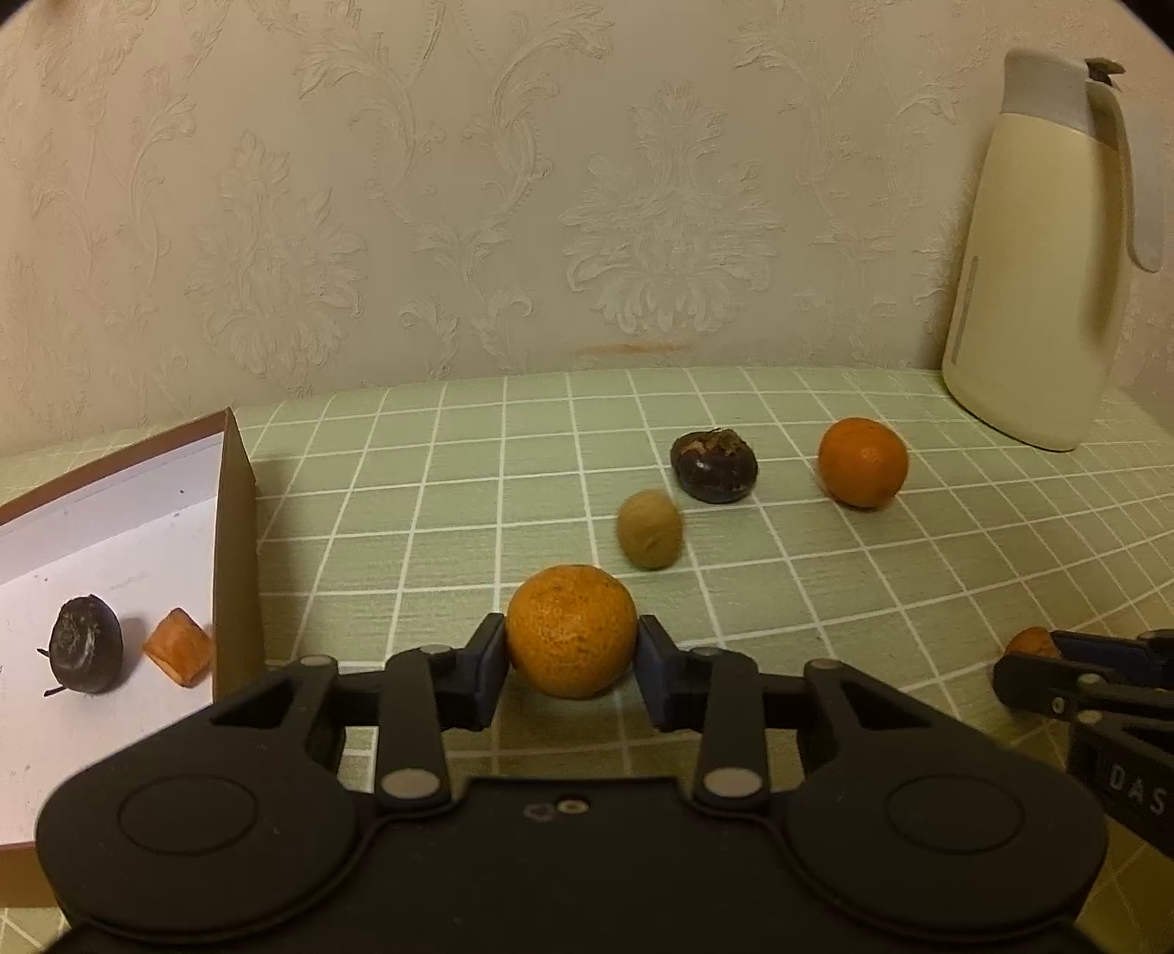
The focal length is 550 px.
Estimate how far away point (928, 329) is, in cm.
36.1
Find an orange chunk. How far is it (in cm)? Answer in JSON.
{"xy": [177, 646], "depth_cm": 15.0}
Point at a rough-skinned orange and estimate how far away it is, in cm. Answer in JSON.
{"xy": [571, 624], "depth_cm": 13.5}
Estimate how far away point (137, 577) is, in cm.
19.9
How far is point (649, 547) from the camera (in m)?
0.193
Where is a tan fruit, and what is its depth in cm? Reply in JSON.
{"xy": [650, 529], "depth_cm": 19.2}
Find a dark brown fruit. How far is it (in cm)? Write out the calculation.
Pixel: (714, 466)
Opposite edges: (709, 430), (719, 504)
Size in the image = sqrt((719 - 709)^2 + (504 - 430)^2) = 75 px
Real size: about 3.3 cm
Distance from the camera = focal length * real size / size in the image = 550 * 3.3 / 75 = 24.2 cm
